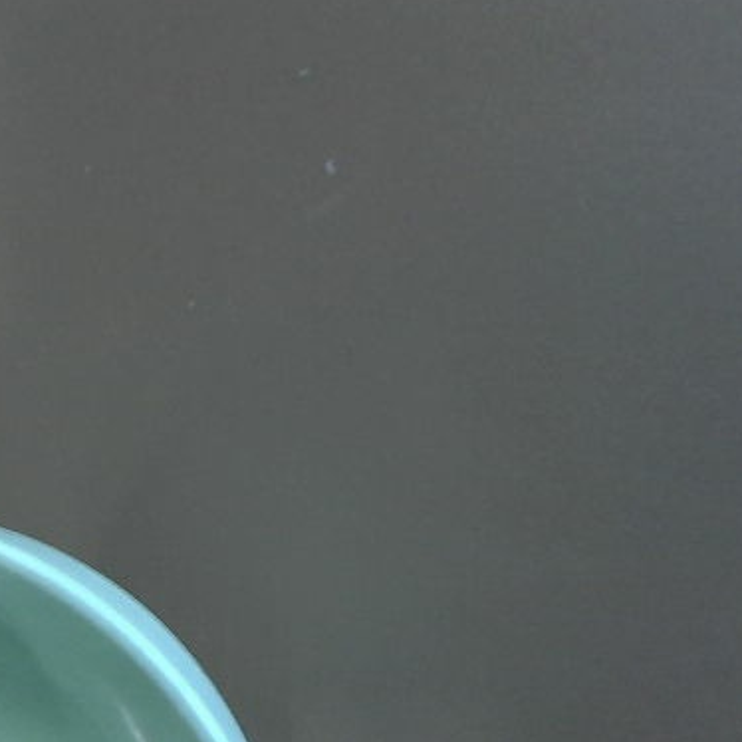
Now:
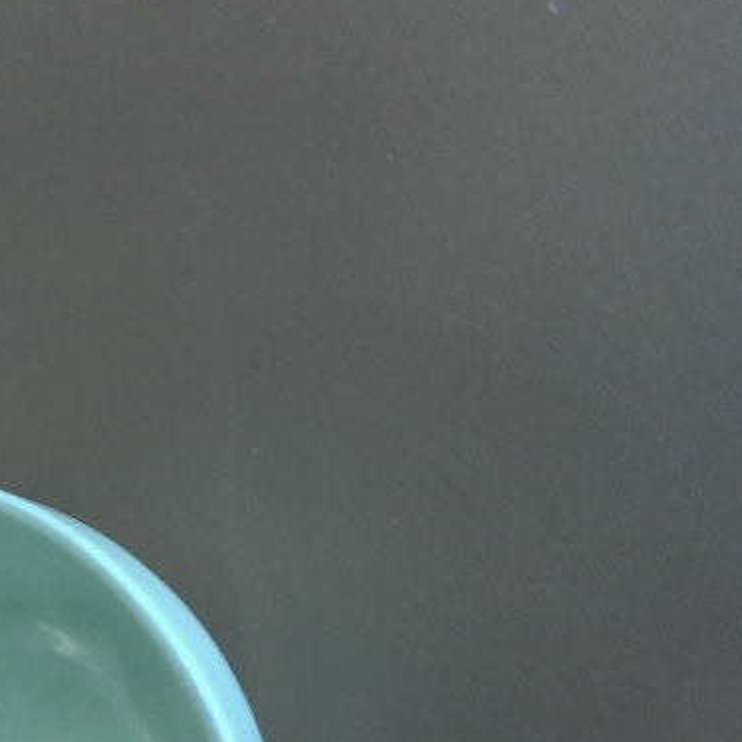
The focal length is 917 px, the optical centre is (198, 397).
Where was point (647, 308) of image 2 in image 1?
[413, 459]
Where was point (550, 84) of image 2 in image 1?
[331, 249]
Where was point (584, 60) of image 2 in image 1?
[360, 228]
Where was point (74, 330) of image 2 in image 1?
out of view
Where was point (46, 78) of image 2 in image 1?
out of view
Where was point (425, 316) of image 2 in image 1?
[228, 458]
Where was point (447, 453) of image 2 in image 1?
[248, 582]
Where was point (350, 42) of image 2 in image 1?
[161, 202]
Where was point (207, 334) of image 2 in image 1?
[47, 466]
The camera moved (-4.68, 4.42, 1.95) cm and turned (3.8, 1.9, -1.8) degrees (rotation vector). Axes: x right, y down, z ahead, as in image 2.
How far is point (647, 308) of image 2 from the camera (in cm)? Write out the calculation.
Same point in image 1: (413, 459)
Lens distortion: small
Without the rotation = (413, 459) rotated by (-3.8, -1.9, 1.8) degrees = (380, 526)
Shift in x = 380 - 647 = -267 px
Pixels from centre = 380 - 198 = 182 px
Depth = (focal length * move right - pixels from centre * move ahead) / shift = (917 * (-4.68) - 182 * 1.95) / (-267) = (-4291.56 - 354.9) / (-267) = -4646.46 / (-267) = 17.4 cm
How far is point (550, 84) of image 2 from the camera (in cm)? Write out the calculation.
Same point in image 1: (331, 249)
Lens distortion: small
Without the rotation = (331, 249) rotated by (-3.8, -1.9, 1.8) degrees = (303, 315)
Shift in x = 303 - 550 = -247 px
Pixels from centre = 303 - 198 = 105 px
Depth = (focal length * move right - pixels from centre * move ahead) / shift = (917 * (-4.68) - 105 * 1.95) / (-247) = (-4291.56 - 204.75) / (-247) = -4496.31 / (-247) = 18.2 cm
